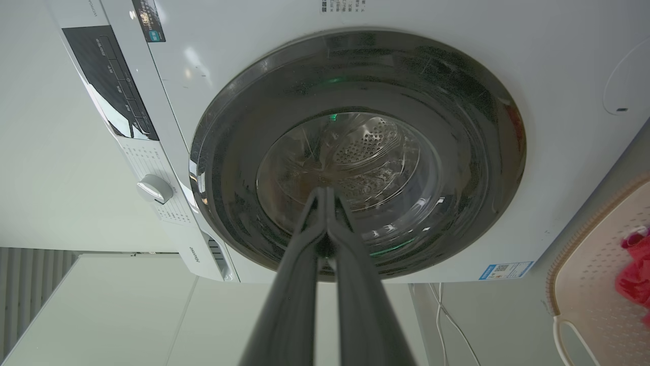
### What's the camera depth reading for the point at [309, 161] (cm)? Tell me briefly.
43.6 cm from the camera.

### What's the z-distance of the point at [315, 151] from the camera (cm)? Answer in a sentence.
The camera is 42.2 cm from the point at [315, 151].

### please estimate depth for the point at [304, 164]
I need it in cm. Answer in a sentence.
I'd estimate 43.9 cm.

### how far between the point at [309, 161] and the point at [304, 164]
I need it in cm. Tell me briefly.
Looks like 1.0 cm.

